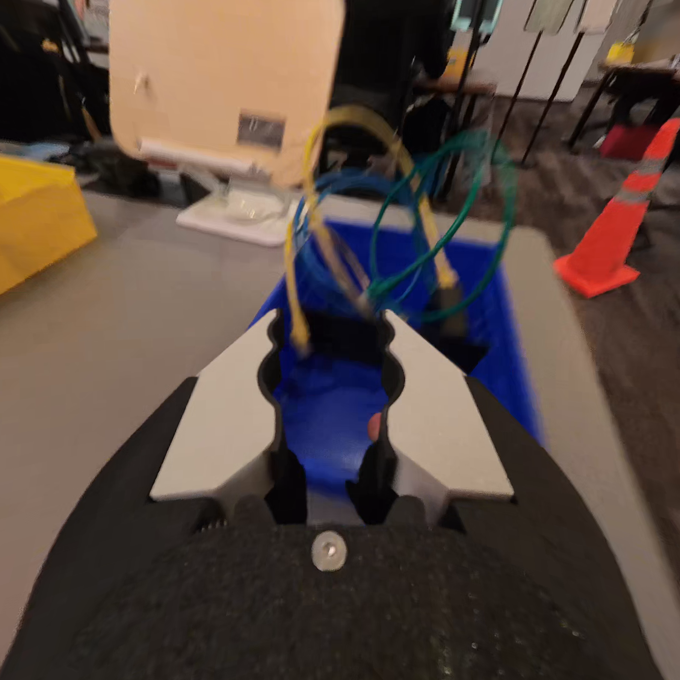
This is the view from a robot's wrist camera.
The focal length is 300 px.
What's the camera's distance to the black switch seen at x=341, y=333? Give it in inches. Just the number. 12.3
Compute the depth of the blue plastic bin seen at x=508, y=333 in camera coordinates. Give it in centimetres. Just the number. 25.7
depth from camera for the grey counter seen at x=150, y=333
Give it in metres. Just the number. 0.367
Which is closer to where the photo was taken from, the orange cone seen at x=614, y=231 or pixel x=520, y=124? orange cone seen at x=614, y=231
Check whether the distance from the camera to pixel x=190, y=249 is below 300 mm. No
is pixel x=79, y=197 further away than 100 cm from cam No
